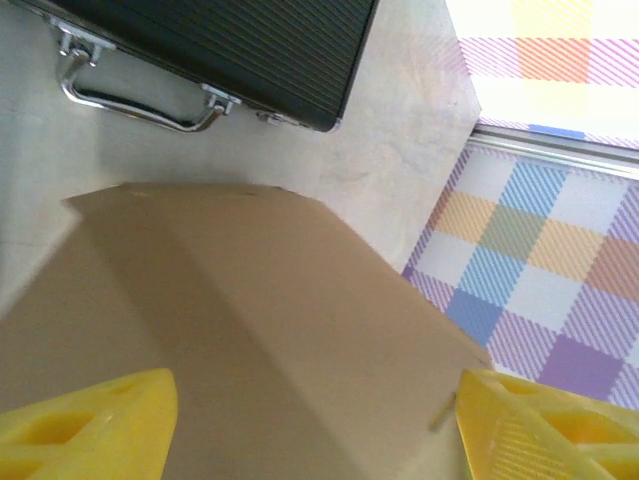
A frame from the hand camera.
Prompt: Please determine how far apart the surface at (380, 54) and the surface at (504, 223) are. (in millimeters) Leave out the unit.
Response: 421

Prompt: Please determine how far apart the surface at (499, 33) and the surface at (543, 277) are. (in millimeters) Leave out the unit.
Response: 390

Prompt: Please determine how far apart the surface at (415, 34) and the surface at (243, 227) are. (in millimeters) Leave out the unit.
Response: 367

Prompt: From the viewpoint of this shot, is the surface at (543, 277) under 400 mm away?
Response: no

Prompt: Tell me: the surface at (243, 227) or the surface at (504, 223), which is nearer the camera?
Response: surface at (243, 227)

